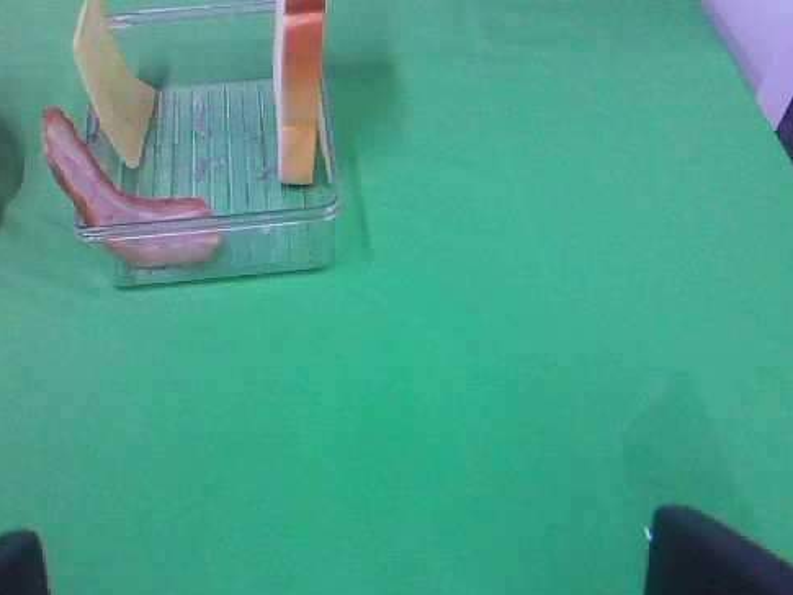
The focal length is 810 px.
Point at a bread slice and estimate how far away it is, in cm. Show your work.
Position in the image: (308, 40)
Opposite edges: (275, 90), (319, 92)
Size in the image = sqrt((319 - 275)**2 + (92 - 90)**2) = 44 px
Physical size ~ 2.3 cm
Distance = focal length * physical size / size in the image = 810 * 2.3 / 44 = 42.3 cm
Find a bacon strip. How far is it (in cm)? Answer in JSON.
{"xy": [100, 203], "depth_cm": 41.8}
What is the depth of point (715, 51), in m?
0.543
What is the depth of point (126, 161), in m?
0.482
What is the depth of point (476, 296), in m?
0.429
